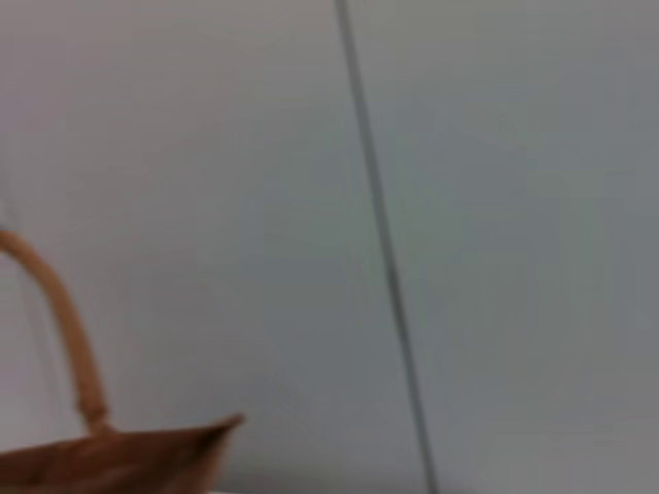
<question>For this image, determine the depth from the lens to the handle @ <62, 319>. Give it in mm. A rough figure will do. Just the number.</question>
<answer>607</answer>
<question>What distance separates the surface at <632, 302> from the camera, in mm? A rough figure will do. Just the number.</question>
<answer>366</answer>
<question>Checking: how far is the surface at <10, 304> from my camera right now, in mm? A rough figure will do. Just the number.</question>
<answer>655</answer>
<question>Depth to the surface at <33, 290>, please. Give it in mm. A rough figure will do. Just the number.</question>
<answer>625</answer>
